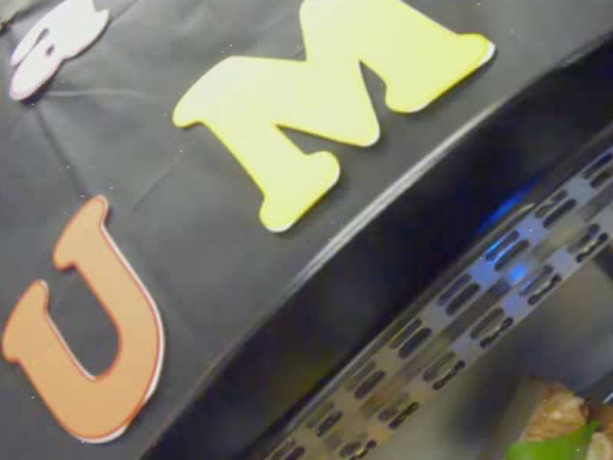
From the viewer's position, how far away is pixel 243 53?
665mm

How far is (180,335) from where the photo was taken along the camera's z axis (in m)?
0.620

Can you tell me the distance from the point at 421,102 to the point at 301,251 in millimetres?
239

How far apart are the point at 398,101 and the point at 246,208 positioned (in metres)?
0.228

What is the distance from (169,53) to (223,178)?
274 mm

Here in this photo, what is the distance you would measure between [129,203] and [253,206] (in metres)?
0.199

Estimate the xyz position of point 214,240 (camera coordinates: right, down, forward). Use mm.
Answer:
(-117, 10, 627)

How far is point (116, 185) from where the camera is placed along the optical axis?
0.692 metres

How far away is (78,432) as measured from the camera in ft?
2.052

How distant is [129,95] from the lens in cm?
71.8

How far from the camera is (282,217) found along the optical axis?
598mm

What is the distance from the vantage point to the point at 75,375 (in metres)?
0.648

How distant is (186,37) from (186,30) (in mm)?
18

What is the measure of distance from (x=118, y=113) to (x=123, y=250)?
0.238 metres

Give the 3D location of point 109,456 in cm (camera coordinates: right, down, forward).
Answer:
(-31.0, 32.1, 60.9)

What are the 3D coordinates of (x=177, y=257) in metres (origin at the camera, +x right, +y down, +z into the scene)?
(-0.171, 0.032, 0.640)

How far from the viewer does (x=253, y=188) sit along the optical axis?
24.47 inches

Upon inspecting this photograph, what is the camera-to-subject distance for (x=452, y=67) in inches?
22.05
